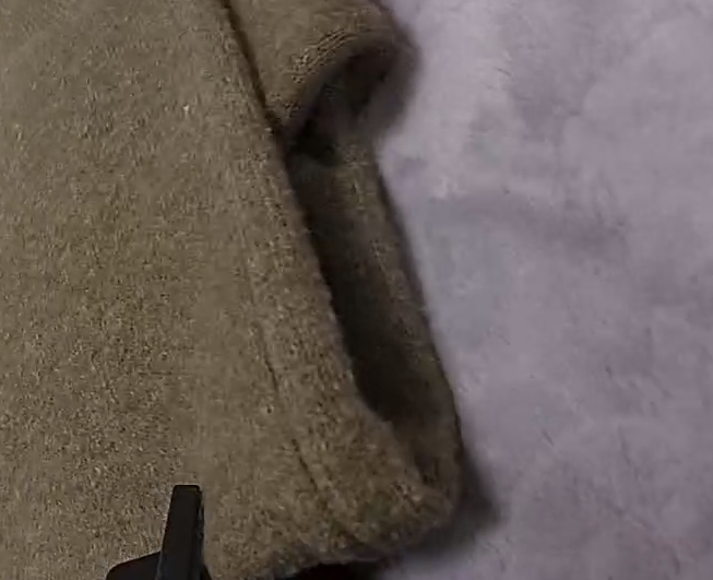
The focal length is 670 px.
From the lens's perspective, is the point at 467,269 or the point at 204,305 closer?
the point at 467,269

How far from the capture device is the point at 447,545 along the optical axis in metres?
0.083

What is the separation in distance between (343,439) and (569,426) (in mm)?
28

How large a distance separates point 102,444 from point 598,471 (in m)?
0.103

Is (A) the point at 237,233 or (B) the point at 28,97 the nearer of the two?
(A) the point at 237,233

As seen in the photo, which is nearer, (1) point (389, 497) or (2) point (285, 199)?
(1) point (389, 497)

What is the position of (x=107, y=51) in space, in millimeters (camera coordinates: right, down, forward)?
(-67, -68, 171)

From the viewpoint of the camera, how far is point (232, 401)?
9.6 centimetres

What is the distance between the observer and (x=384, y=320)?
0.097 meters

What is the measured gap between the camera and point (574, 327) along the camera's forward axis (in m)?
0.079

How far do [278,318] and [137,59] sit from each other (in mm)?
104

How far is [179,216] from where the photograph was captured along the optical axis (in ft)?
0.436

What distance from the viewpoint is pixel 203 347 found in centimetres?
11.7

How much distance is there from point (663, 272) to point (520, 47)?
0.042m

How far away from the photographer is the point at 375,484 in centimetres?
7.8

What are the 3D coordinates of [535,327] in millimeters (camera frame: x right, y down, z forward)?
(23, 4, 83)

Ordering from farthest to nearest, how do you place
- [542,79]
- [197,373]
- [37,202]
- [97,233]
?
[37,202] → [97,233] → [197,373] → [542,79]

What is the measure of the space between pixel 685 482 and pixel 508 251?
3.9 centimetres

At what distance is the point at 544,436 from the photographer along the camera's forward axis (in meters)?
0.078

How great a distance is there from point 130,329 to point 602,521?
0.102m

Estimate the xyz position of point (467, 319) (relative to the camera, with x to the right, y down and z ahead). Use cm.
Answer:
(1.5, 0.4, 9.2)

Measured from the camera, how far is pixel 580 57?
8.6 cm

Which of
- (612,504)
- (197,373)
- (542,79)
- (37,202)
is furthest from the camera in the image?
(37,202)
